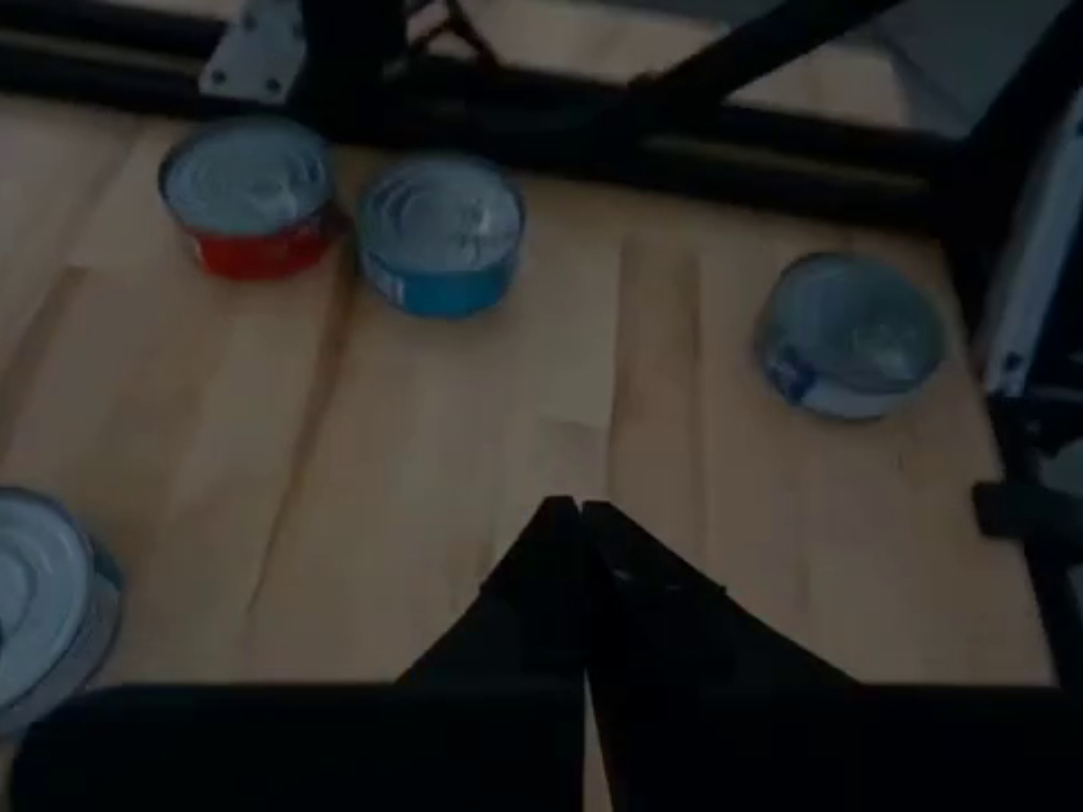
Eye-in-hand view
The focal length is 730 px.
depth of the blue-sided tin at (441, 206) ... 359 mm
depth of the silver-lidded tin at (847, 334) ... 347 mm
the blue-sided tin at (441, 206) physical width ... 79 mm
the silver-lidded tin at (847, 334) est. width ... 80 mm
